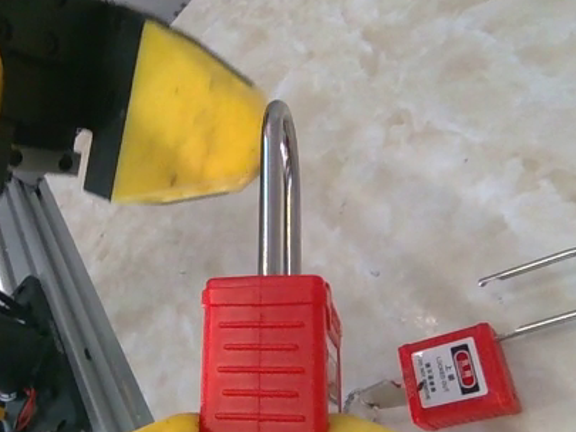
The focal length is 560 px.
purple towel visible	NO
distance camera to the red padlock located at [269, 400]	3 inches
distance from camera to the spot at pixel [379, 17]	17 inches
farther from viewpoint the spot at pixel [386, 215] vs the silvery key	The spot at pixel [386, 215]
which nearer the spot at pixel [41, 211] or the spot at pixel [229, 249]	The spot at pixel [229, 249]
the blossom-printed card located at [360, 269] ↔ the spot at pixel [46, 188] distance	No blossom-printed card in this image
